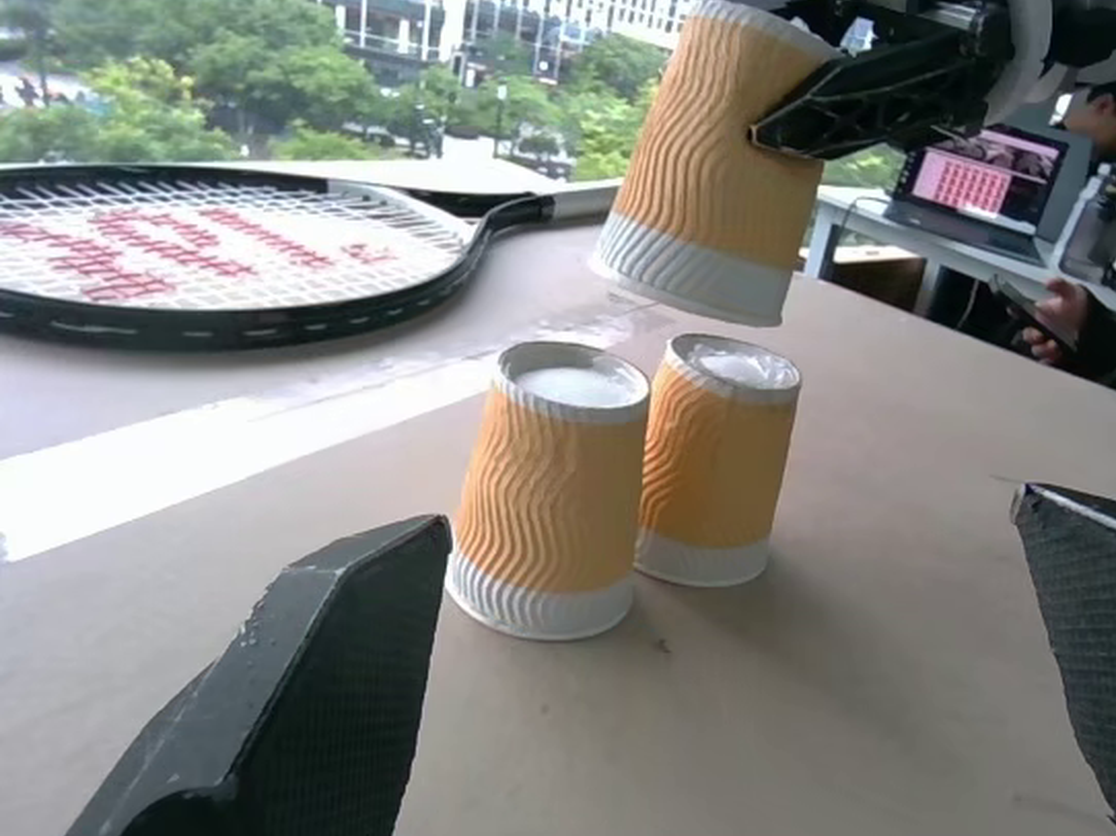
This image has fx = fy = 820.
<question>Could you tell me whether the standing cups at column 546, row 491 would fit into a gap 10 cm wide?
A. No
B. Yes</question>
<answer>B</answer>
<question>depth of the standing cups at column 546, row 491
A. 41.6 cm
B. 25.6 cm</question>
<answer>B</answer>
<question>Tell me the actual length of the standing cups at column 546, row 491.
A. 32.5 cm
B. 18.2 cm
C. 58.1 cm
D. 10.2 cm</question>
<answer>D</answer>
